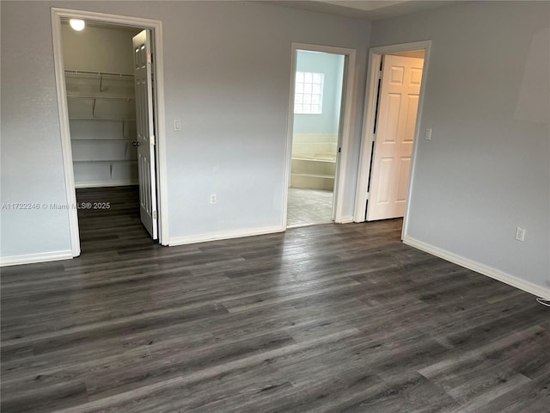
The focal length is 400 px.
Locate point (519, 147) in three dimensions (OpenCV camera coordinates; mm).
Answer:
(2067, -498, 3359)

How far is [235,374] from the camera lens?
86.6 inches

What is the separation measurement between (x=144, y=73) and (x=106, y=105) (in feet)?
10.7

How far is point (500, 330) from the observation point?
2764 mm

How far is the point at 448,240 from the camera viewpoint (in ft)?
13.3

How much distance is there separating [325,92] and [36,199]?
6100 millimetres

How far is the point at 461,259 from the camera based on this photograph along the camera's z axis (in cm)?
394

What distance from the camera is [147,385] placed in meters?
2.09

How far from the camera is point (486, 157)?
3.63 m

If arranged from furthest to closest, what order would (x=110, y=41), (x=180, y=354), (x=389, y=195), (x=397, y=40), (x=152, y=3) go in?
(x=110, y=41)
(x=389, y=195)
(x=397, y=40)
(x=152, y=3)
(x=180, y=354)

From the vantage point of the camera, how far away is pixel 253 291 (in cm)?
320

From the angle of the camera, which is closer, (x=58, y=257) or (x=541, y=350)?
(x=541, y=350)

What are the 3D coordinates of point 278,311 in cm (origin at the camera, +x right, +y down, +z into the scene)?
(3, 77, 290)

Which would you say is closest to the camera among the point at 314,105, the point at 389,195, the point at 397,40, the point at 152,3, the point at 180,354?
the point at 180,354

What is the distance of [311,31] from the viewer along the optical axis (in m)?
4.29

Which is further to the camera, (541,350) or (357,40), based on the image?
(357,40)

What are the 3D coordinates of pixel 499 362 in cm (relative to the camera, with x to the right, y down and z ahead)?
(136, 94, 241)

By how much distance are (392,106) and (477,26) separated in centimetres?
144

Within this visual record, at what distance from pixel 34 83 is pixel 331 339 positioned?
3.03 metres

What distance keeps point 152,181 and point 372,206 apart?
280 cm

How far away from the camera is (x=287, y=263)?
12.5ft

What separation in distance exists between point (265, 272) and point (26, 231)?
2.13 m

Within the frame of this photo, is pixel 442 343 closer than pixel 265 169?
Yes
